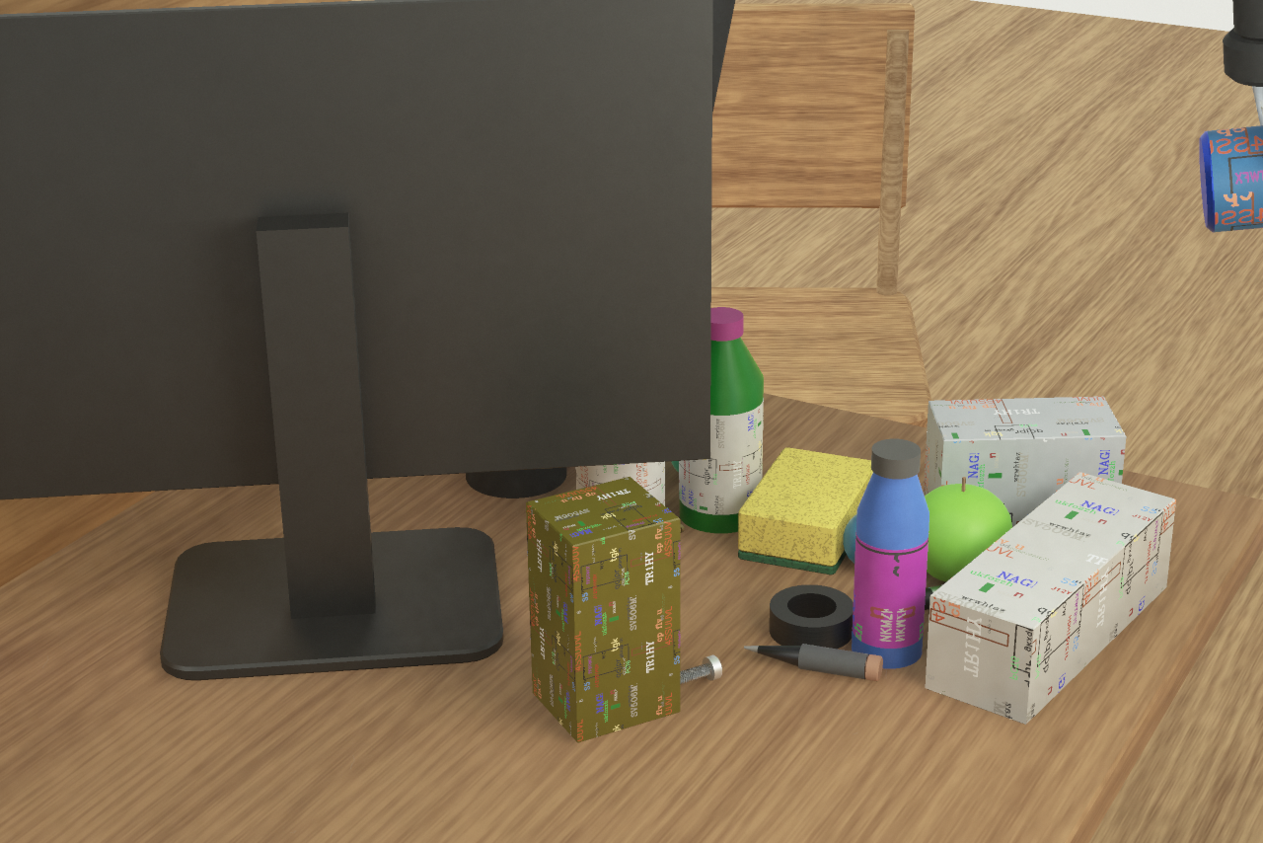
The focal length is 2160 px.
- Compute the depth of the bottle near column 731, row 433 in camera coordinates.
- 151 centimeters
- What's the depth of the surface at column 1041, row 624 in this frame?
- 129 centimeters
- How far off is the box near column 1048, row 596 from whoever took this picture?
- 132 centimeters
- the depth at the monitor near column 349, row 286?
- 132 centimeters
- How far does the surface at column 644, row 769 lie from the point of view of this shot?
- 128 centimeters
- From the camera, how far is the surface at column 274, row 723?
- 132 centimeters
